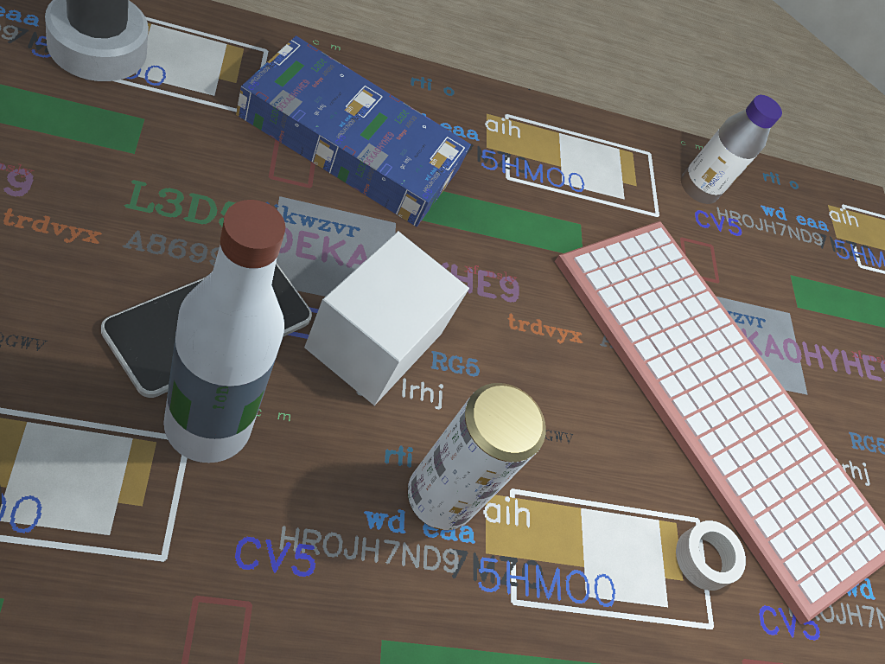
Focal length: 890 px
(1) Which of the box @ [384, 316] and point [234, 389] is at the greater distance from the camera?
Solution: The box @ [384, 316] is the more distant one.
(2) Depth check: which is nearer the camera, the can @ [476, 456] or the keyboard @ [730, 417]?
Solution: The can is nearer.
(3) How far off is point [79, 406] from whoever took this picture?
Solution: About 60.2 cm.
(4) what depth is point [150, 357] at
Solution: It's roughly 62.8 cm from the lens.
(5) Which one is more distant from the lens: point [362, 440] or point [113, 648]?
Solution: Point [362, 440] is more distant.
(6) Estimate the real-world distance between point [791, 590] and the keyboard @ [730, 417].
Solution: Close to 14.6 cm.
